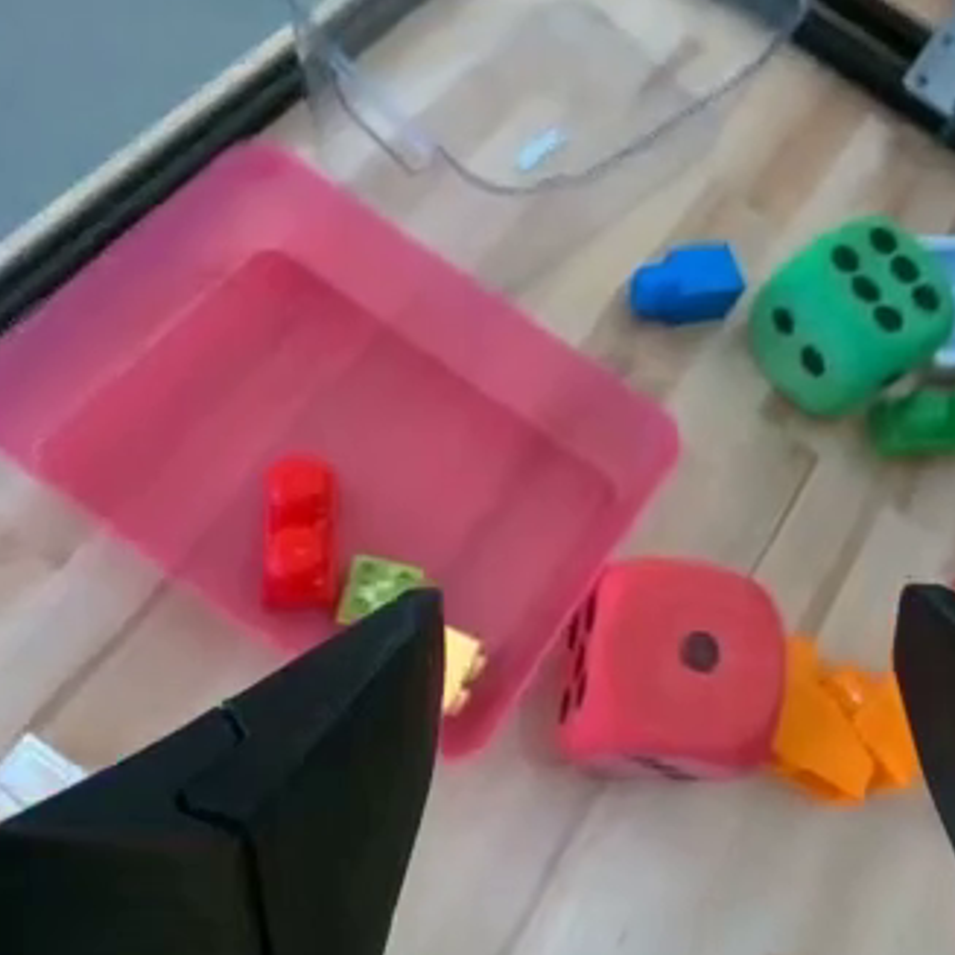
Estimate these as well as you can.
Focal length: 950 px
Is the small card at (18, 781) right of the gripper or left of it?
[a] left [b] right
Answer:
[a] left
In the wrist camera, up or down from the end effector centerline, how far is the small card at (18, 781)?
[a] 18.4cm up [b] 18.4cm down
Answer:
[b] 18.4cm down
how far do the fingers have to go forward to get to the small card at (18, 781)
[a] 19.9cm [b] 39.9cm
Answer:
[a] 19.9cm
